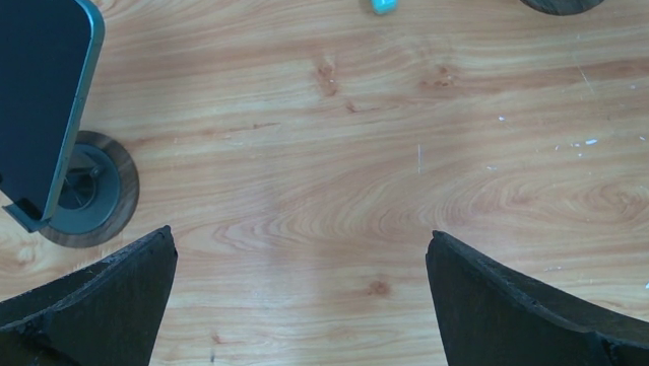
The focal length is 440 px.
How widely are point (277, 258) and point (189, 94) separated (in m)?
0.15

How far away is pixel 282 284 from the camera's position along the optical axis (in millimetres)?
336

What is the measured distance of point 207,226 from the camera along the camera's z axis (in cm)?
34.0

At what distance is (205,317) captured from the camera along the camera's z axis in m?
0.33

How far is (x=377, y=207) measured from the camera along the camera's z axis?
34.1cm

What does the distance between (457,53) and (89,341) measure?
334 millimetres

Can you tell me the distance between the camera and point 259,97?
13.74 inches

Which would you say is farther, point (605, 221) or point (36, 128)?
point (605, 221)

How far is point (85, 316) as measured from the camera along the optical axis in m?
0.08

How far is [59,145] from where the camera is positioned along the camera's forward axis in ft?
0.75

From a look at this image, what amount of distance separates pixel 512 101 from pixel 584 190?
0.09 m

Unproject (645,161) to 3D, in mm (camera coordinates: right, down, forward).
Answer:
(244, -16, 343)

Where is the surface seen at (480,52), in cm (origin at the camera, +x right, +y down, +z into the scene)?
(12.3, -10.3, 35.1)

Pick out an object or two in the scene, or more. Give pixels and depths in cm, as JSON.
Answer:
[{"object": "teal phone", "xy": [34, 82], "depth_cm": 21.9}, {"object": "round-based stand", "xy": [94, 200], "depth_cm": 33.1}]

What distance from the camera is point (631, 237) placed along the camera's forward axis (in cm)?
33.8

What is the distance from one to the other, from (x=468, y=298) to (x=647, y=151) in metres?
0.32

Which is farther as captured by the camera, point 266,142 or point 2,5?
point 266,142

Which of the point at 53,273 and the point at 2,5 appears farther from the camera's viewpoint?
the point at 53,273
